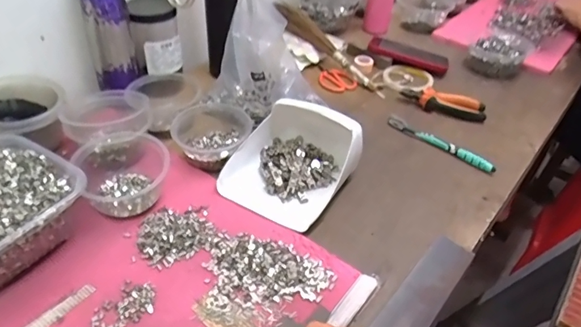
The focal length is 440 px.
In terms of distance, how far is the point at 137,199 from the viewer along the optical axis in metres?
0.565

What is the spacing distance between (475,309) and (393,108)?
21.76 inches

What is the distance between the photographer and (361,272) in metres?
0.519

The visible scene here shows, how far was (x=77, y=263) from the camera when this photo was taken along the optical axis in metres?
0.503

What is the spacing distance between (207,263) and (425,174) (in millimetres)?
351

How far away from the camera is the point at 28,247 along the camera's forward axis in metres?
0.462

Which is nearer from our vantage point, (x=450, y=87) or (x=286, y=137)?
(x=286, y=137)

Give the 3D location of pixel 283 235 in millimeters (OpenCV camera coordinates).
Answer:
(-8, 88, 547)

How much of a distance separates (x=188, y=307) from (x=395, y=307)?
8.87 inches

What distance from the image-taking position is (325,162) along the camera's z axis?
638 mm

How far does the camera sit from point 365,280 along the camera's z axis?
0.505 m

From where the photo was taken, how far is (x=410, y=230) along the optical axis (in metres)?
0.579

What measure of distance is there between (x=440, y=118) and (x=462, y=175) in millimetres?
166

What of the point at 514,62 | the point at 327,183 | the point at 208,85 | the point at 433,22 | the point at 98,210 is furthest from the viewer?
the point at 433,22

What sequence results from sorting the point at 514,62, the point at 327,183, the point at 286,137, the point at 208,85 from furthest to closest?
1. the point at 514,62
2. the point at 208,85
3. the point at 286,137
4. the point at 327,183

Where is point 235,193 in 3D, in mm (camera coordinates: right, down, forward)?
(-73, 41, 594)

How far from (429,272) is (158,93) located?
0.524 metres

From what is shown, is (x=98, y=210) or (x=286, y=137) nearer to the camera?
(x=98, y=210)

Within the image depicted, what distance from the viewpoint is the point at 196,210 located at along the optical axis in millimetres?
570

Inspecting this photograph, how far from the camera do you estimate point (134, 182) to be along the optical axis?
1.938ft

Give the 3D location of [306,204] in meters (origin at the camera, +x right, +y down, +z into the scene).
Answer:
(0.021, 0.055, 0.589)

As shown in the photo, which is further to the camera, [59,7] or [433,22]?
[433,22]

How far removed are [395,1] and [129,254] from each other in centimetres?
86.8
